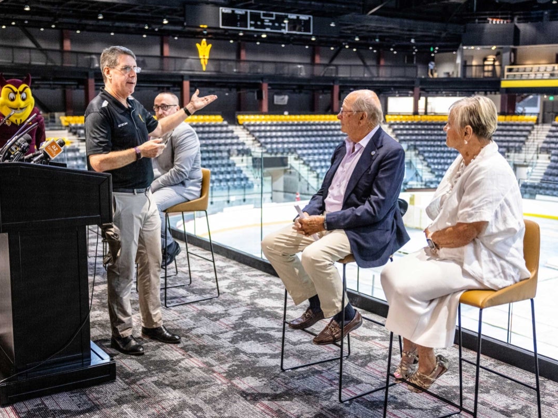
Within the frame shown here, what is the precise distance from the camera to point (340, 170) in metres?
2.76

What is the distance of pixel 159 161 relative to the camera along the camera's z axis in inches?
164

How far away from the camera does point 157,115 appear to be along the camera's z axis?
3.99 m

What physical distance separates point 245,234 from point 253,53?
17.5 metres

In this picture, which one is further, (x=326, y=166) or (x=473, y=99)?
(x=326, y=166)

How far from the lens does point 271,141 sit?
16.3m

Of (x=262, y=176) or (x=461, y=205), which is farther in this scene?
(x=262, y=176)

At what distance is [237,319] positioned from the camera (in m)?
3.53

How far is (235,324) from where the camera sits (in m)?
3.45

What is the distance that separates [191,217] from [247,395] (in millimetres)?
4595

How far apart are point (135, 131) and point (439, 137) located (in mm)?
13352

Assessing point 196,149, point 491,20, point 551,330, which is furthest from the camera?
point 491,20

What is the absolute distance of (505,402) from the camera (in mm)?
2432

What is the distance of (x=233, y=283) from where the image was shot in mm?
4320

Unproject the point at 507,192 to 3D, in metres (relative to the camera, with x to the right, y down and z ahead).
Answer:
(0.81, -0.06, 2.06)

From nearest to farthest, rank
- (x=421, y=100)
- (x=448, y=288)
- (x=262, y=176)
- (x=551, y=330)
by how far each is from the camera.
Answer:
(x=448, y=288)
(x=551, y=330)
(x=262, y=176)
(x=421, y=100)

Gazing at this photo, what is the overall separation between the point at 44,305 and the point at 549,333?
2.49 metres

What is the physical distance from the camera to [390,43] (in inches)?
883

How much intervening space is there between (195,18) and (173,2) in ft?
2.30

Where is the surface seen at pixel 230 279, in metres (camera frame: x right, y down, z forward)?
(-0.37, 0.54, 4.44)

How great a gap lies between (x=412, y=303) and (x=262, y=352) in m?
1.15

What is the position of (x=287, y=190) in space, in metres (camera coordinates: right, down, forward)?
(0.07, -0.16, 5.05)

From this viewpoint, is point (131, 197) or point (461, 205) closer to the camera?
point (461, 205)
